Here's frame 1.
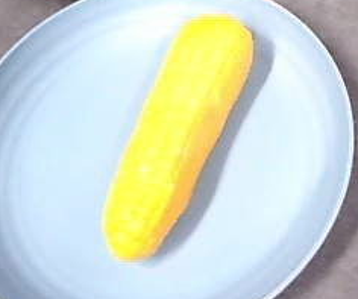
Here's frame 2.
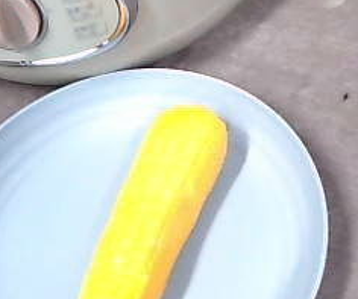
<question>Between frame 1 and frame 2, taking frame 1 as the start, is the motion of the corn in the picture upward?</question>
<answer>no</answer>
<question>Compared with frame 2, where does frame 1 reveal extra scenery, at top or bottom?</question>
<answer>bottom</answer>
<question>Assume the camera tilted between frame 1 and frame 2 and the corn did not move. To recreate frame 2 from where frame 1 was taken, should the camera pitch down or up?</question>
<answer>up</answer>
